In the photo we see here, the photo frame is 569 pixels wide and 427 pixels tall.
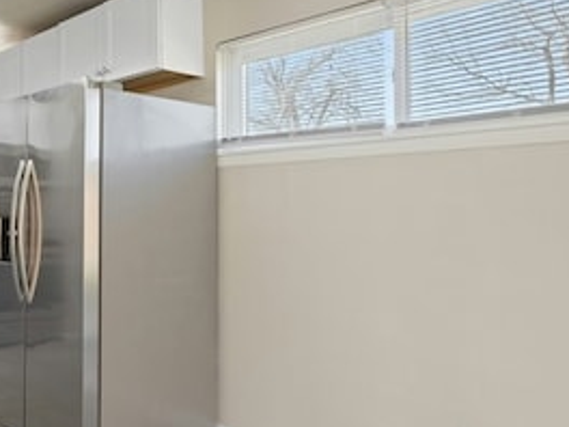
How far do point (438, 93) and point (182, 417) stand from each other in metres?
1.85

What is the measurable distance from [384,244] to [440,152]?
42cm

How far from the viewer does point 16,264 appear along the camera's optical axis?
284 cm

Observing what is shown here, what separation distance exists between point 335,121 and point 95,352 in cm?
149

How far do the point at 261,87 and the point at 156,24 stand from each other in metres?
0.62

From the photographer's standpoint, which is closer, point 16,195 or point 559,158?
point 559,158

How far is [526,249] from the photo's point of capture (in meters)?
2.39

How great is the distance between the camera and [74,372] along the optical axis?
262cm

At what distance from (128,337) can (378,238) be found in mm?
1166

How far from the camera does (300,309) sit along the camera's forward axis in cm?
294

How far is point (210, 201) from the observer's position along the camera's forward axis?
319 cm

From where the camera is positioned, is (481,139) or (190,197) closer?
(481,139)

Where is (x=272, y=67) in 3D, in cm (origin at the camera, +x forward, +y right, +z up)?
(314, -8, 71)

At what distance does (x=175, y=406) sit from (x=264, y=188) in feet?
3.74

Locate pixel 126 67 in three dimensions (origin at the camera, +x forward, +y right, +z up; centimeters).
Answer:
(318, -84, 76)

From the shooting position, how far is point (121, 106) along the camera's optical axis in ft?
8.97

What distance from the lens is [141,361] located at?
2.81 meters

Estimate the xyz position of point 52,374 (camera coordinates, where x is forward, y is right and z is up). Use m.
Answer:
(2.71, -1.07, -0.75)

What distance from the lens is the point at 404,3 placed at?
2.71 metres

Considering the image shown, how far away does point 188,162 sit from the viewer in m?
3.07

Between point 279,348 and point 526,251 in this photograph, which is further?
point 279,348
